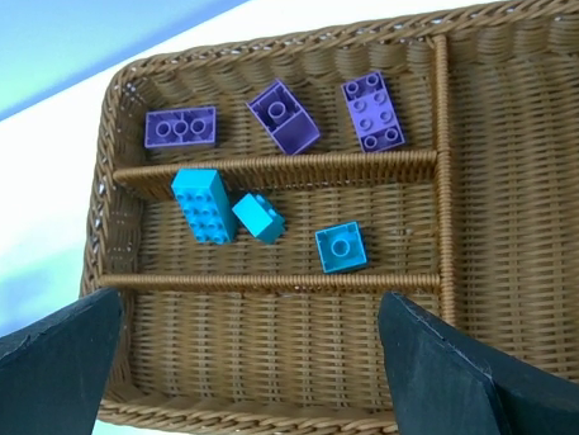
### Would a 2.6 centimeters advance of the TCP along its approach vector fall short of the tray at pixel column 267, row 420? Format: JSON
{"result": true}

### State the lateral offset of the tray at pixel column 267, row 420 with respect to the gripper tips. Report lengths in cm. Format: JSON Positive means left.
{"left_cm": -0.7}

